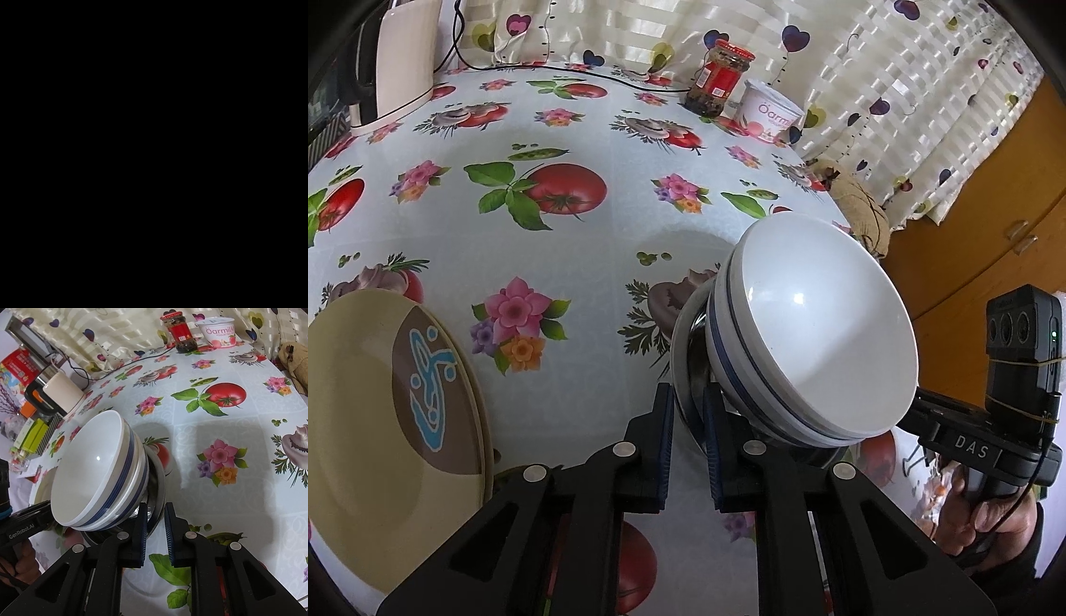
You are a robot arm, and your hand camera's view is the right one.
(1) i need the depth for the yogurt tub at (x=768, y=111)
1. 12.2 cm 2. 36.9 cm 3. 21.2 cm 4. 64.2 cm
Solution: 2
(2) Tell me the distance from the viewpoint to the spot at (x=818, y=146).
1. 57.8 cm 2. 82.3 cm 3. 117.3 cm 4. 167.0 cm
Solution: 1
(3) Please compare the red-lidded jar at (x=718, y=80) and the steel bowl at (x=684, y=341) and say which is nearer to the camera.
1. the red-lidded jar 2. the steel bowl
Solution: 2
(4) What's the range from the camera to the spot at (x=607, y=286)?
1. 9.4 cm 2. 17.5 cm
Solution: 2
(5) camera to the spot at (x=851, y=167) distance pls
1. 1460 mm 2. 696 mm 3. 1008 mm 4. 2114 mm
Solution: 2
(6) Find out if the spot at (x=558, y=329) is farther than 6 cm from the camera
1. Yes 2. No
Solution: 1
